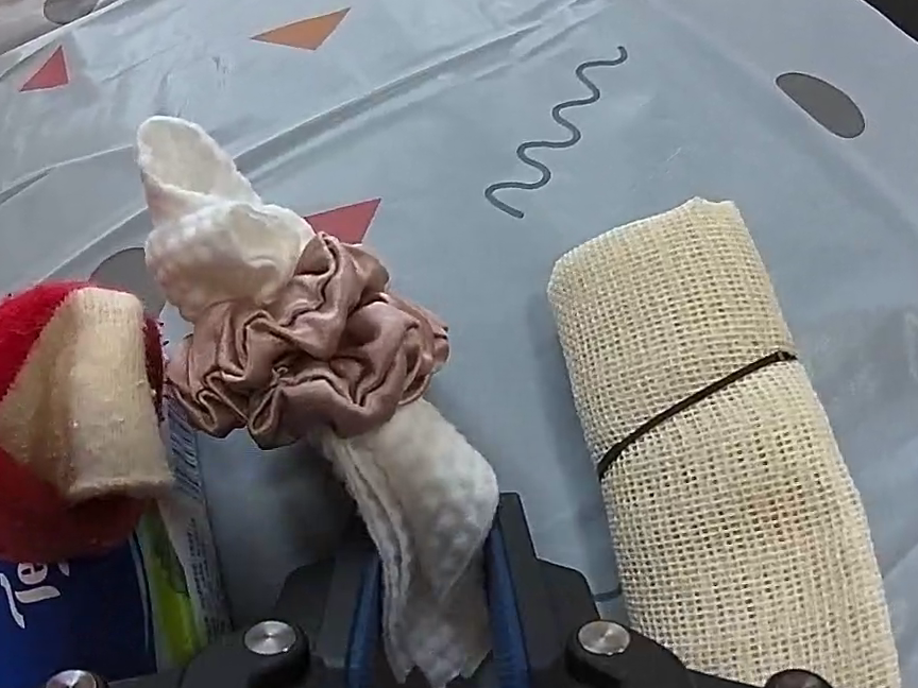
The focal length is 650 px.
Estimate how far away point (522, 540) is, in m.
0.103
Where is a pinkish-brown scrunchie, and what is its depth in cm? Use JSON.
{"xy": [339, 350], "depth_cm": 10.1}
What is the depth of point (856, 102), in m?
0.166
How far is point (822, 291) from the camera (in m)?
0.138
